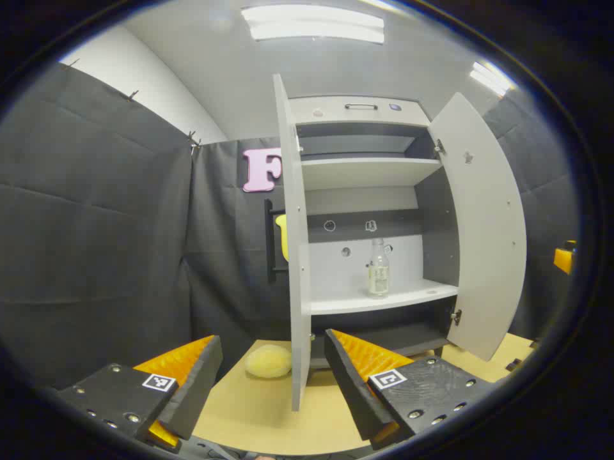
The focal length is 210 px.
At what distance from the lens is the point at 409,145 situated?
0.745 meters

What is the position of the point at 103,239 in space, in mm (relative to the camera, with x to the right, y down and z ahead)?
(-764, 39, 487)

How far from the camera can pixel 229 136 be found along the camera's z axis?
9.992 ft

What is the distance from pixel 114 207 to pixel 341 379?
3.130 feet

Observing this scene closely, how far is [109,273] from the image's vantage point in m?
0.489

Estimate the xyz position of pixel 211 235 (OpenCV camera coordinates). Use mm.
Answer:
(-521, 33, 1031)

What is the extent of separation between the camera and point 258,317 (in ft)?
3.178

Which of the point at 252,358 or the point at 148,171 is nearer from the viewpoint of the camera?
the point at 252,358

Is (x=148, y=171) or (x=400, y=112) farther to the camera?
(x=148, y=171)

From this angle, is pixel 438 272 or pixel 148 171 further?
pixel 148 171

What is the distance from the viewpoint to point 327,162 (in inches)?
23.36

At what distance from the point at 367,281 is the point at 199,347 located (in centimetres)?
78.8

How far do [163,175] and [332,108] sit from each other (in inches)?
37.09

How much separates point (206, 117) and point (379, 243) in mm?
2868

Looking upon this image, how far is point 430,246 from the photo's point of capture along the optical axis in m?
0.744

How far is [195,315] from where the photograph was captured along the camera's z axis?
3.019 feet

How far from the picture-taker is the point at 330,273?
2.708 feet
